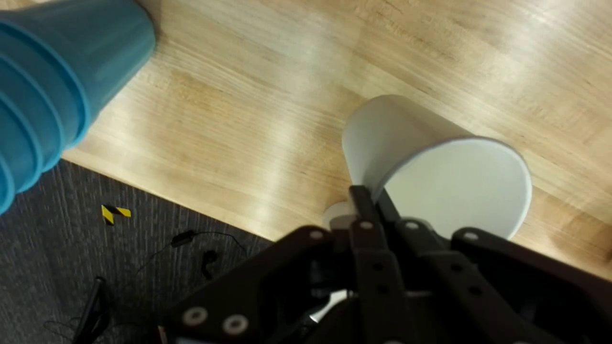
depth of the spot at (67, 89)
1: 11 cm 2: 17 cm
2
Farther one, the spot at (202, 258) or the spot at (188, 191)?
1: the spot at (202, 258) 2: the spot at (188, 191)
1
Is the spot at (382, 152) further back in the scene than the spot at (221, 283)?
1: Yes 2: No
1
Determine whether the spot at (78, 261) is located at a distance greater than 100 cm from the camera.
1: Yes 2: No
1
What depth would a depth sensor at the camera report for the spot at (340, 16)?
1: 25 cm 2: 119 cm 3: 55 cm
1
Compute the norm of the vector from the spot at (202, 258) to the spot at (340, 16).
1: 191 cm 2: 496 cm 3: 798 cm 4: 308 cm
1
Can you measure the spot at (67, 89) to the spot at (382, 152)?
1: 5 cm 2: 28 cm 3: 8 cm 4: 15 cm
4
